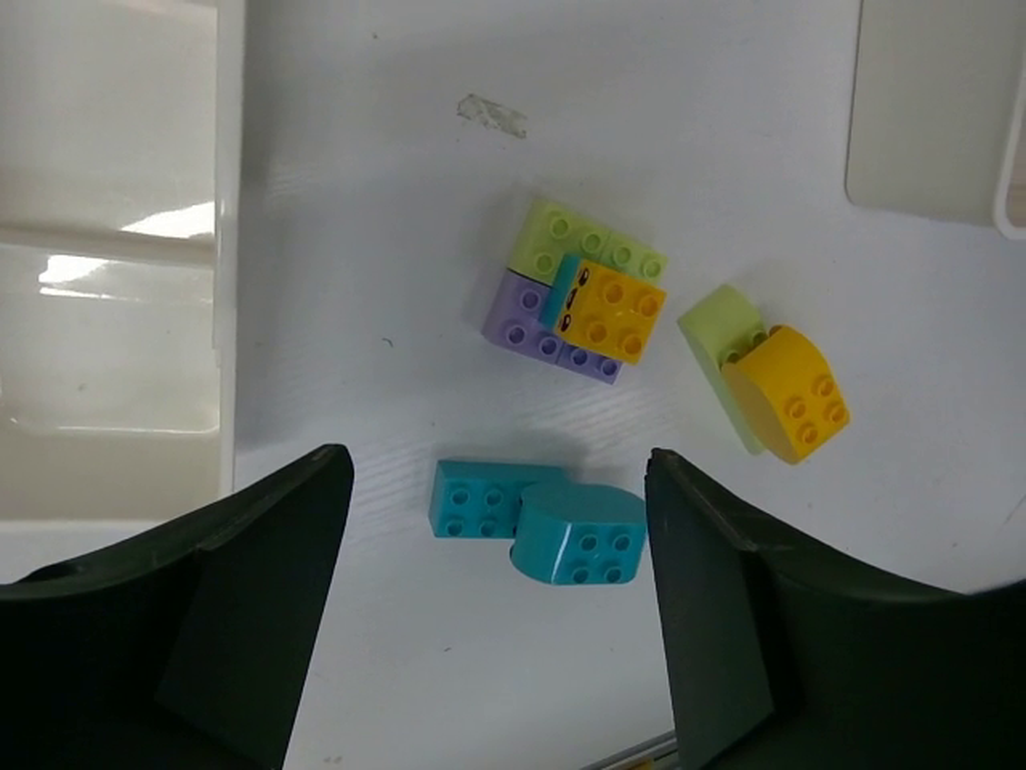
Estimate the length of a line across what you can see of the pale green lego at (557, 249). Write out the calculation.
Real size: about 3.2 cm
Edge pixels: (544, 282), (574, 212)
Size in pixels = sqrt((574 - 544)^2 + (282 - 212)^2) = 76 px
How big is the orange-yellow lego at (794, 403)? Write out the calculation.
Real size: about 5.4 cm
Edge pixels: (755, 349), (823, 442)
Size in pixels = sqrt((823 - 755)^2 + (442 - 349)^2) = 115 px
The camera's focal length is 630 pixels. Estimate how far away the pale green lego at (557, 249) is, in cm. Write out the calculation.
Depth = focal length * real size / size in pixels = 630 * 3.2 / 76 = 26.5 cm
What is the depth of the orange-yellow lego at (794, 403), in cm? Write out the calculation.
Depth = focal length * real size / size in pixels = 630 * 5.4 / 115 = 29.6 cm
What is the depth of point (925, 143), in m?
0.26
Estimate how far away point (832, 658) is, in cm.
5.6
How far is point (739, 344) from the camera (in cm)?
30.6
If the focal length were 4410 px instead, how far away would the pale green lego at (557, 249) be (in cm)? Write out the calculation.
Depth = focal length * real size / size in pixels = 4410 * 3.2 / 76 = 185.7 cm
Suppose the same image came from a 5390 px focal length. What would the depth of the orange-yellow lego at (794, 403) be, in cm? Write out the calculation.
Depth = focal length * real size / size in pixels = 5390 * 5.4 / 115 = 253.1 cm
